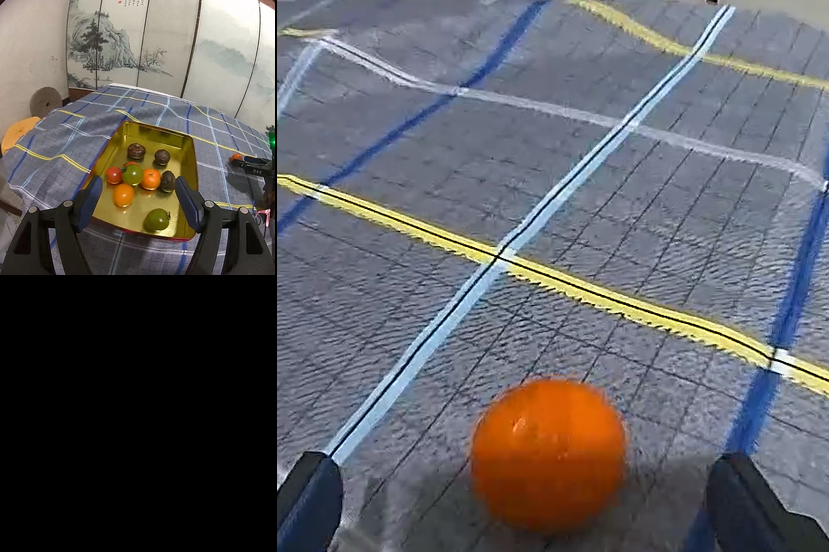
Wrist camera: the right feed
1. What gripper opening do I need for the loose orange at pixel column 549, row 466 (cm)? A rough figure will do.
4 centimeters.
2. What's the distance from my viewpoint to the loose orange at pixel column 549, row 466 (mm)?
120 millimeters.
